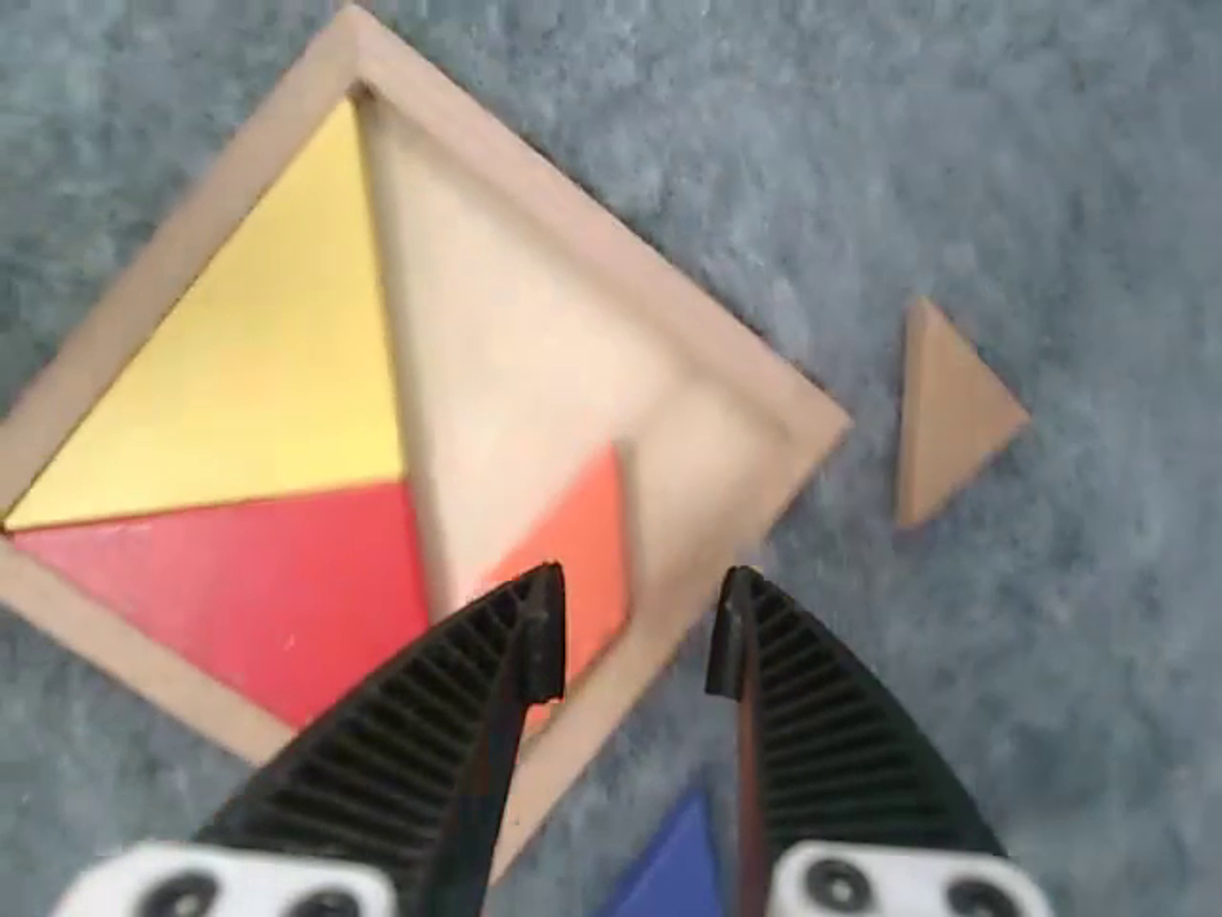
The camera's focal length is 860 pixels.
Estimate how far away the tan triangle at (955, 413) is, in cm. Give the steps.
True size ≈ 2.5 cm
Edges: (902, 411), (1028, 418)
Size in the image = √((1028 − 902)² + (418 − 411)²) = 126 px
Depth = focal length × true size / size in the image = 860 × 2.5 / 126 = 17.1 cm
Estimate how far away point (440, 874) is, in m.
0.080
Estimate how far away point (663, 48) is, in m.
0.172
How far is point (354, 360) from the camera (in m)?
0.159
